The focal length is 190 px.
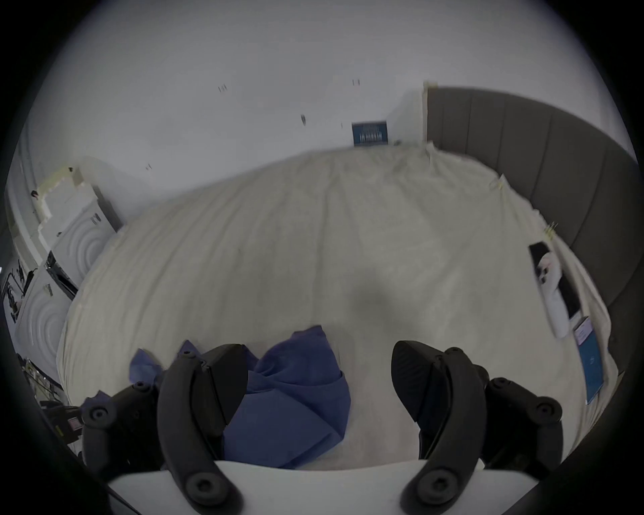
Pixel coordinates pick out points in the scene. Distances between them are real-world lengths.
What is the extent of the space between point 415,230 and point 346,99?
78.6 centimetres

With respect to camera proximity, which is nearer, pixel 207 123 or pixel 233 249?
pixel 233 249

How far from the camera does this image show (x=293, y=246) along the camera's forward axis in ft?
1.103

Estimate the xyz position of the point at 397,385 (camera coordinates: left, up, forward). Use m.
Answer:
(-0.045, -0.076, 0.092)

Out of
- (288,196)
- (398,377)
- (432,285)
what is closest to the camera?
(398,377)

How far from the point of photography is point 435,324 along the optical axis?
7.65 inches

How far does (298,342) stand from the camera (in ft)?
0.674

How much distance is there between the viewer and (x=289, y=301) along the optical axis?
0.259m

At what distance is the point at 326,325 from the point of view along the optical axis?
22.6 cm

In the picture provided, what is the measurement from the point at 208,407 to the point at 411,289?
24.5cm

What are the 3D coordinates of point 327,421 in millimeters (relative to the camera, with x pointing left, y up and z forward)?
(-5, -164, 145)

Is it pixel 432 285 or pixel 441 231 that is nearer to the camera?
pixel 432 285

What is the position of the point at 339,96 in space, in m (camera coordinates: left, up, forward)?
(-0.081, 0.746, 0.669)

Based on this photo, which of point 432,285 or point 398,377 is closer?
point 398,377

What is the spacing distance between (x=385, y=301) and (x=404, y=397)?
0.511ft

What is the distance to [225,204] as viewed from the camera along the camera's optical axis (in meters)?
0.543

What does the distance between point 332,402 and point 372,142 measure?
1.022 m

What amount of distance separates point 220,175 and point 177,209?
0.336 metres

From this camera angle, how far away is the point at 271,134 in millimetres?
784

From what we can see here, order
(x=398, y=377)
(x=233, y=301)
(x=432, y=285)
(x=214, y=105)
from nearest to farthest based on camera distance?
1. (x=398, y=377)
2. (x=432, y=285)
3. (x=233, y=301)
4. (x=214, y=105)

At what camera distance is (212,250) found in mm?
378

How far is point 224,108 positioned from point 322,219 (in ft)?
2.769

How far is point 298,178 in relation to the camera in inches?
22.39
